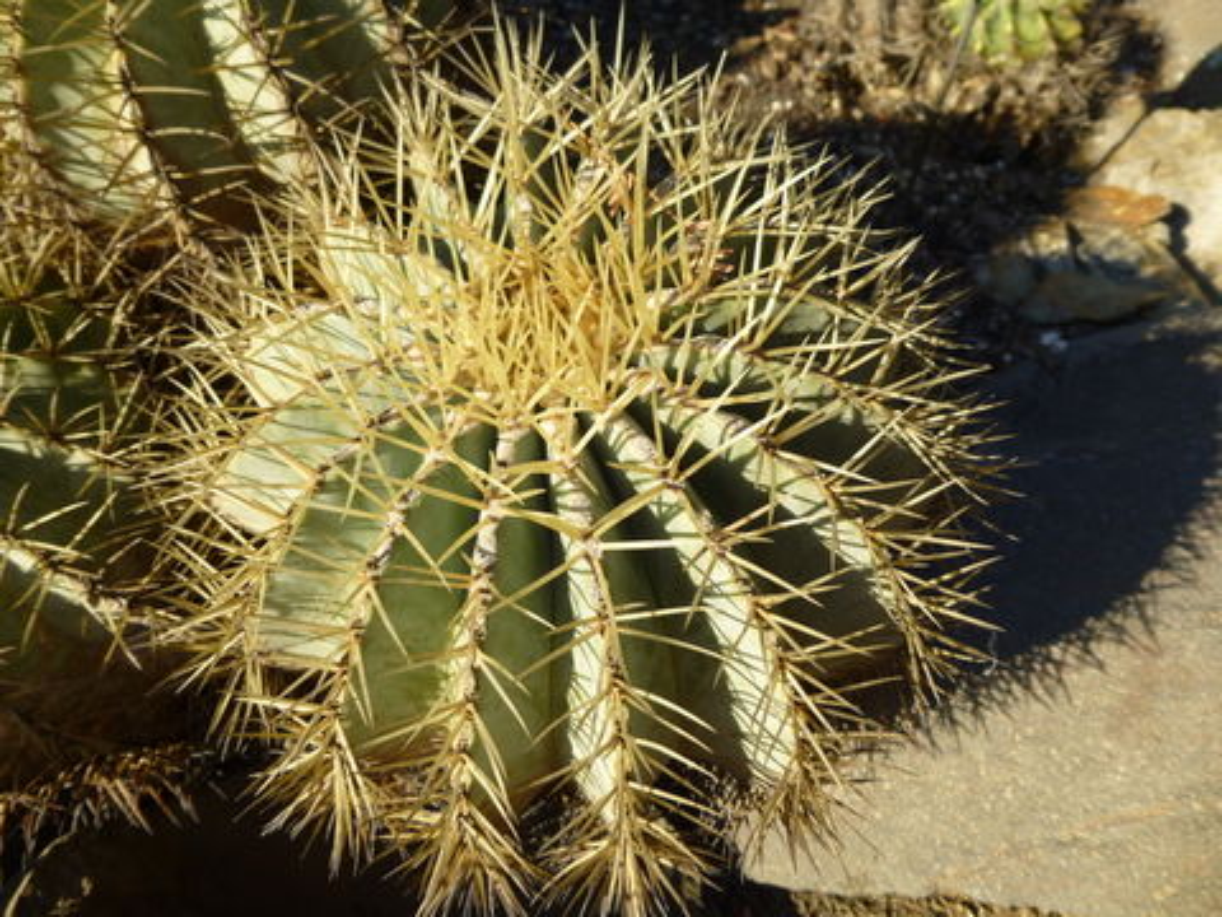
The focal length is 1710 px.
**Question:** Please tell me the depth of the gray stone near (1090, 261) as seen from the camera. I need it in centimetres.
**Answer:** 135.0

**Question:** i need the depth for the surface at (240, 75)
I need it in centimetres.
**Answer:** 91.2

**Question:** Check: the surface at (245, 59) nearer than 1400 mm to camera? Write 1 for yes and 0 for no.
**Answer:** 1

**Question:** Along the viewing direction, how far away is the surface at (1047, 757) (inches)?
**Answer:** 40.3

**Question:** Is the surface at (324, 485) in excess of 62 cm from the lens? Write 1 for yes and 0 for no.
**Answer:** 1

